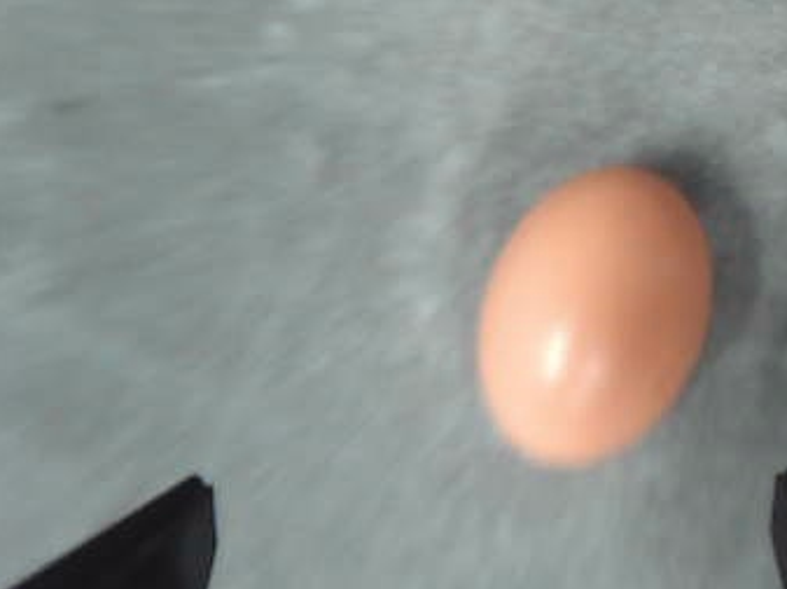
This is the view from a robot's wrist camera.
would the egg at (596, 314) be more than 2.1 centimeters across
yes

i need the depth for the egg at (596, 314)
19.2 centimeters

